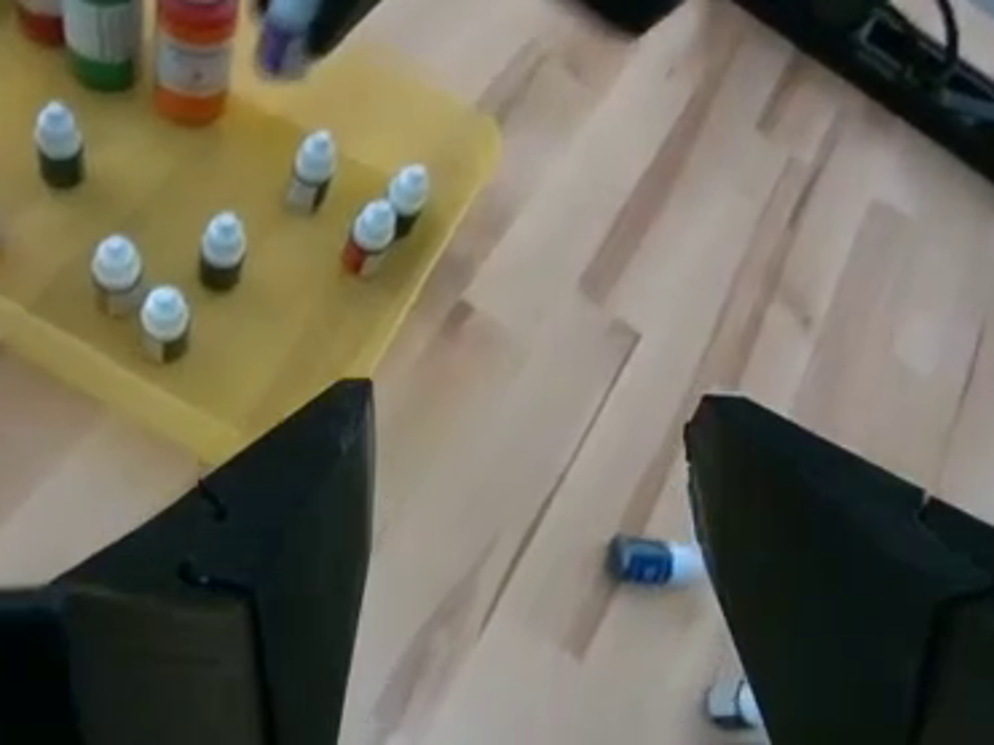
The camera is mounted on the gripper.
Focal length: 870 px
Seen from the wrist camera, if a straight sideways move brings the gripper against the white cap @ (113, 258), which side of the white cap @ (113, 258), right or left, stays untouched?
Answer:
left
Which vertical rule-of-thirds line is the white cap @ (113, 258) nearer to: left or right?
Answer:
left
